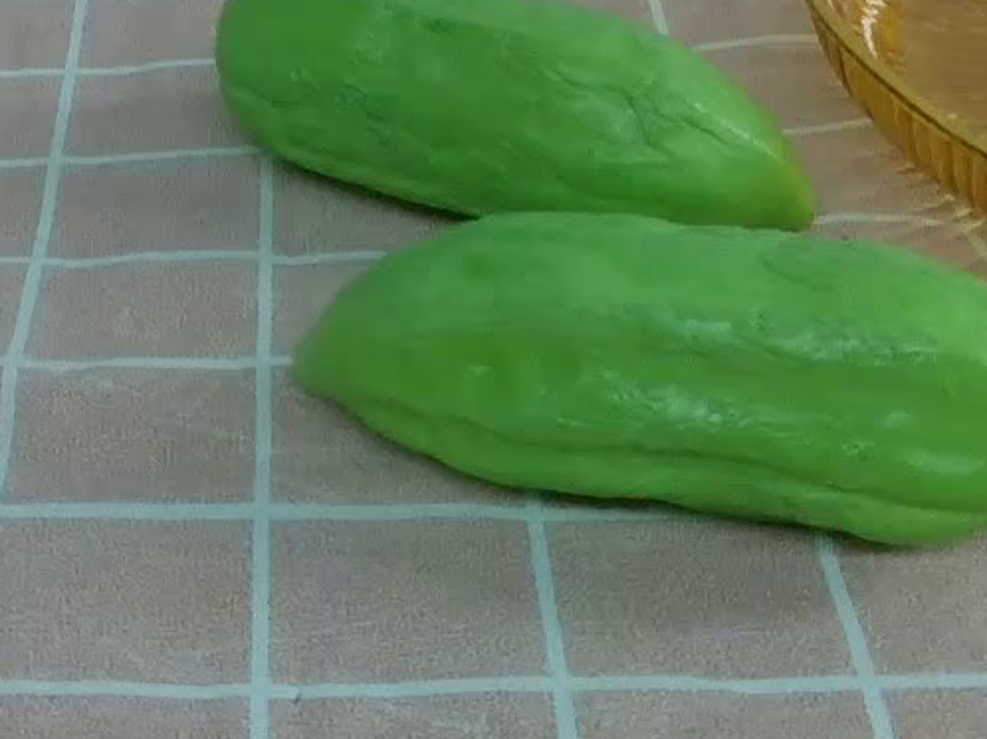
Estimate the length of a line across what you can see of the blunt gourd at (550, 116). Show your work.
Physical size ≈ 12.3 cm
Endpoints: (216, 38), (803, 175)
Size in pixels = √((803 - 216)² + (175 - 38)²) = 603 px
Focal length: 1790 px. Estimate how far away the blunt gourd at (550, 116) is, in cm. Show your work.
Depth = focal length × physical size / size in pixels = 1790 × 12.3 / 603 = 36.5 cm
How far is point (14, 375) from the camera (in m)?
0.338
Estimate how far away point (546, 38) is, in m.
0.341
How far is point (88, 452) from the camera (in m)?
0.322
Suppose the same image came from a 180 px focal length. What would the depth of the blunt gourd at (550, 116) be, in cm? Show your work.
Depth = focal length × physical size / size in pixels = 180 × 12.3 / 603 = 3.7 cm
